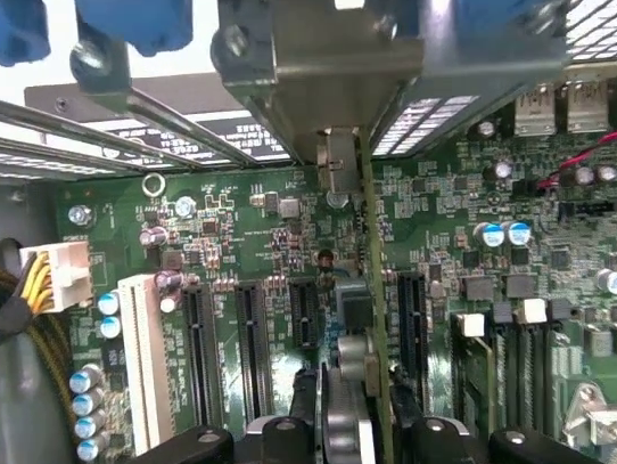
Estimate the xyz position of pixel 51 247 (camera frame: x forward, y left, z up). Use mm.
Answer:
(158, 89, -6)

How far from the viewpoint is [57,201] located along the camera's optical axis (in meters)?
0.18

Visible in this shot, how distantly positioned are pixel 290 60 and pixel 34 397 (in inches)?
6.58

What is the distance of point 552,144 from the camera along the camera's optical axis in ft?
0.54

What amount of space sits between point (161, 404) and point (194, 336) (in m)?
0.03

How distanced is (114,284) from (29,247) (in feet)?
0.11

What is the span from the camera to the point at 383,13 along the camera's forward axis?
0.194 feet

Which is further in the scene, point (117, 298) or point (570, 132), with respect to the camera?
point (117, 298)

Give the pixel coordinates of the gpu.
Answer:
[372,311]

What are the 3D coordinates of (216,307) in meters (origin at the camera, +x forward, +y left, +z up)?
(0.174, 0.035, -0.029)

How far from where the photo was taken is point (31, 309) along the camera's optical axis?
0.14 meters

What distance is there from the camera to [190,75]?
17.3cm

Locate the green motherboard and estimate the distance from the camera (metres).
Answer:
(246, 243), 0.173 metres

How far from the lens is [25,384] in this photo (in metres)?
0.16

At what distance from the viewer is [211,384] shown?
0.17 m

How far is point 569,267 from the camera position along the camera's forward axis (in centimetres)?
16.5

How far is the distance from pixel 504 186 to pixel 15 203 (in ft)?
0.59
